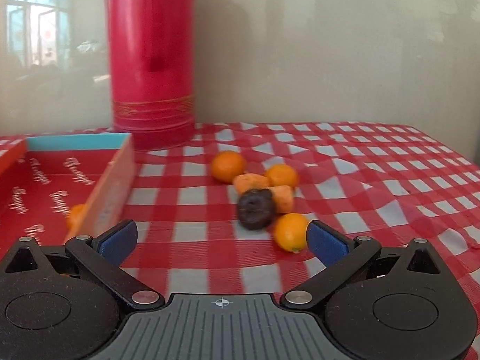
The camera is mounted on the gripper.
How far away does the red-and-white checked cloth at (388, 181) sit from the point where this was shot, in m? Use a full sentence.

Looking through the camera, the red-and-white checked cloth at (388, 181) is about 0.313 m away.

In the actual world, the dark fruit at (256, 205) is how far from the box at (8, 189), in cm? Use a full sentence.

Measured in 3D, the distance from the dark fruit at (256, 205) to the box at (8, 189) is 30.0 cm.

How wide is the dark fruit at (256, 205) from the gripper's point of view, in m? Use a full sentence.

The dark fruit at (256, 205) is roughly 0.035 m across.

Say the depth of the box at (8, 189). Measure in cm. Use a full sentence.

Relative to the camera, the box at (8, 189) sits at a depth of 24.5 cm.

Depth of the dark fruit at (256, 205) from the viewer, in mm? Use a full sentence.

The camera sees the dark fruit at (256, 205) at a depth of 235 mm.

